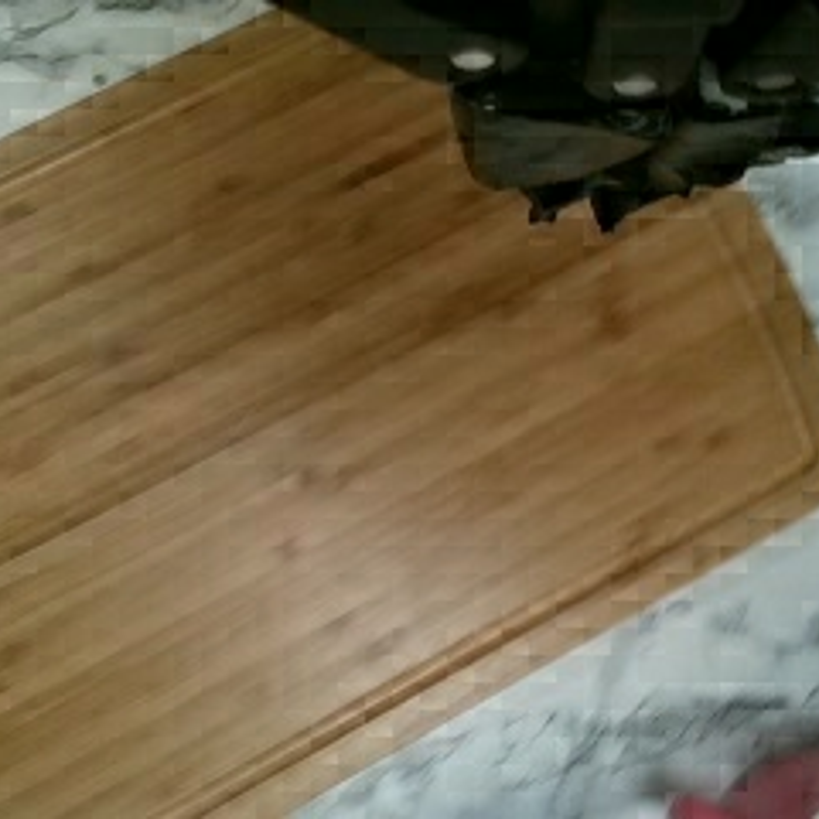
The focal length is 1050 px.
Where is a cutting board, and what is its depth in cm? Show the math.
Pixel: (230, 438)
Edge pixels: (109, 92), (422, 733)
Span in pixels = sqrt((422 - 109)**2 + (733 - 92)**2) = 713 px
Physical span ~ 29.8 cm
Distance from the camera = focal length * physical span / span in pixels = 1050 * 29.8 / 713 = 43.9 cm
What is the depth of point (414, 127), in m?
0.452
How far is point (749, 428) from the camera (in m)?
0.440
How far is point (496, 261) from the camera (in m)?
0.444
